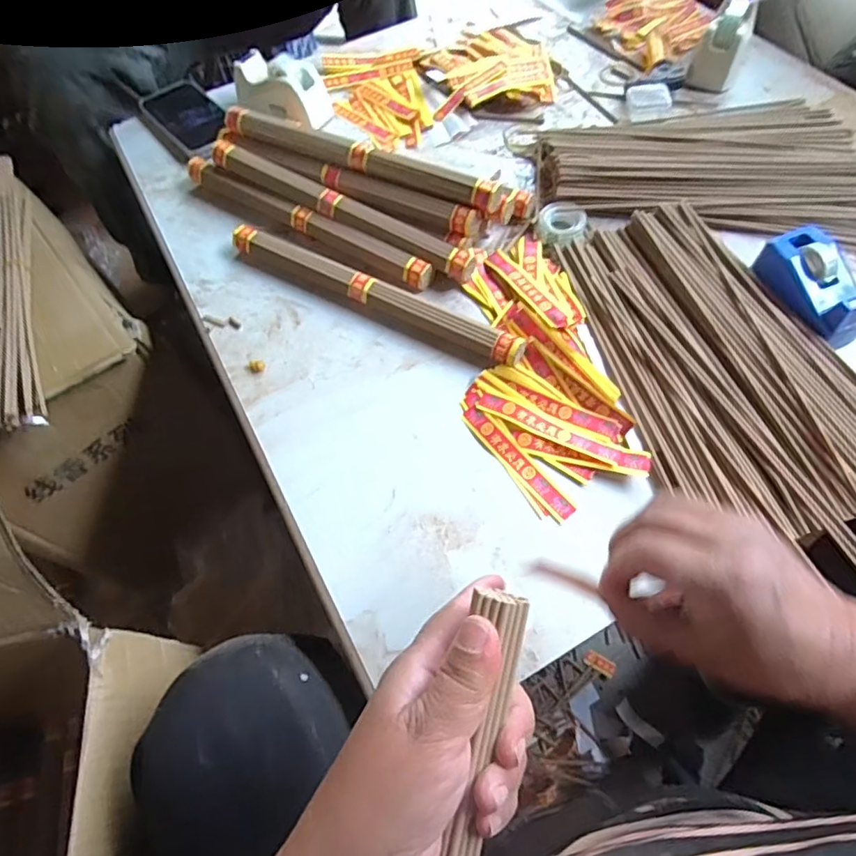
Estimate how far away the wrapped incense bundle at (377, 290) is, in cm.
52.6
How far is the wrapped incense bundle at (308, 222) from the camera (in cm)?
57.5
